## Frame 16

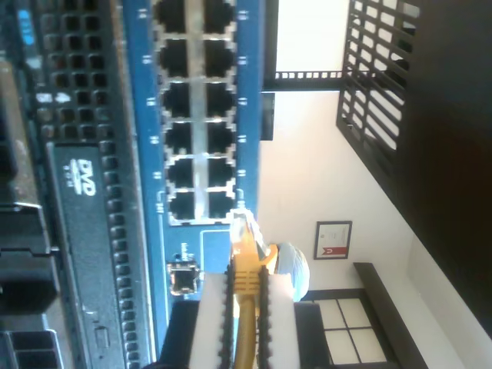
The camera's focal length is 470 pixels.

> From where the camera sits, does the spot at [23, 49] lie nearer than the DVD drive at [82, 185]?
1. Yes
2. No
1. Yes
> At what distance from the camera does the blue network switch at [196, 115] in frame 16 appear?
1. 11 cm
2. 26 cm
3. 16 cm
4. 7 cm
3. 16 cm
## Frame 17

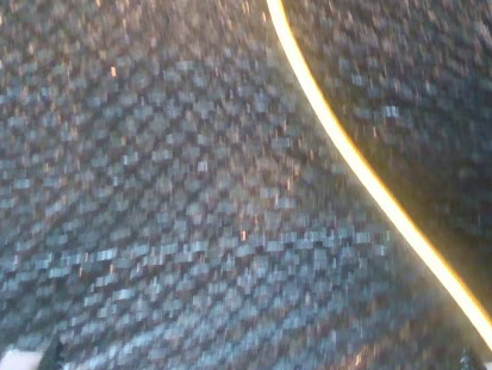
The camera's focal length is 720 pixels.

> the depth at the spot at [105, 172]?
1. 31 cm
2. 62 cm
1. 31 cm
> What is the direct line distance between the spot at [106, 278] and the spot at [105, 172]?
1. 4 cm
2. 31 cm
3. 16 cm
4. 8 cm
1. 4 cm
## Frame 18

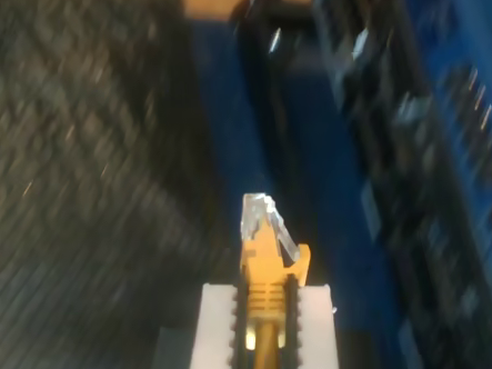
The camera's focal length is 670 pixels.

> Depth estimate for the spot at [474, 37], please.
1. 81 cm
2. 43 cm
2. 43 cm
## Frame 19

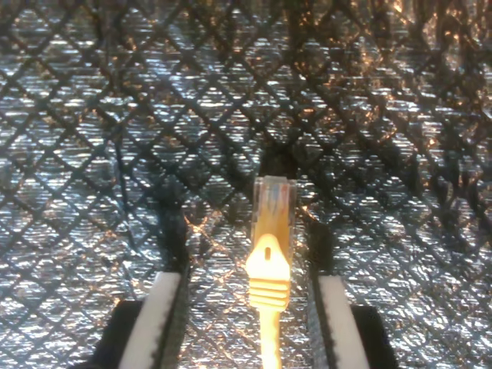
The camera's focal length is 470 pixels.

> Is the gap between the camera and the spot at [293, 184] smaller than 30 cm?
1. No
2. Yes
2. Yes
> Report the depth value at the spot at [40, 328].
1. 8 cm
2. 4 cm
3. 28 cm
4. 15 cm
4. 15 cm
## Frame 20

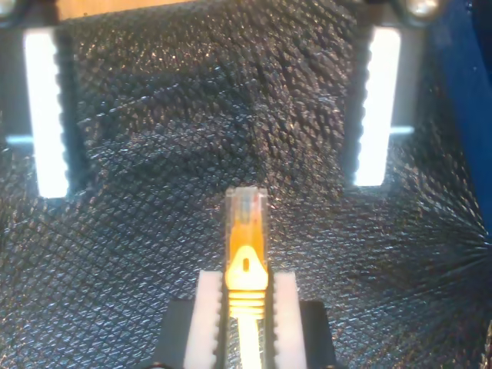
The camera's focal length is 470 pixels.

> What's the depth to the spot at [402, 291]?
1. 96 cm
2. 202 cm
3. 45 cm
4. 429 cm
3. 45 cm
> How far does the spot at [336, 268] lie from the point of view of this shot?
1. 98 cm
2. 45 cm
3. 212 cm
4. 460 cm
2. 45 cm
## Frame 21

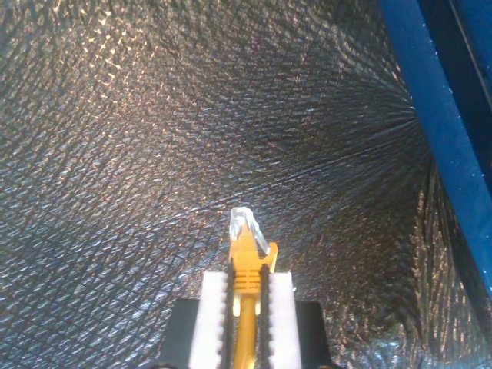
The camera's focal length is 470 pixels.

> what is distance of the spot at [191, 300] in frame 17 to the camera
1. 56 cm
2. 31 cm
2. 31 cm
